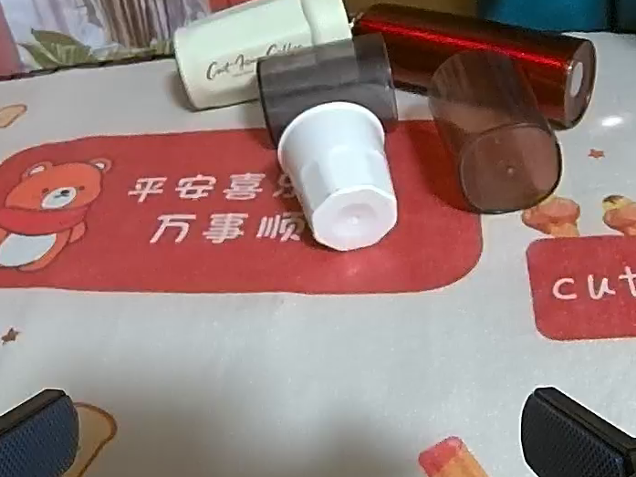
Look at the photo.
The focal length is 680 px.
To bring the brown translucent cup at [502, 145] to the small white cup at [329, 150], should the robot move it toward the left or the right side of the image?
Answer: left
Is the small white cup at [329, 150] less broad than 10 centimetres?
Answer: yes
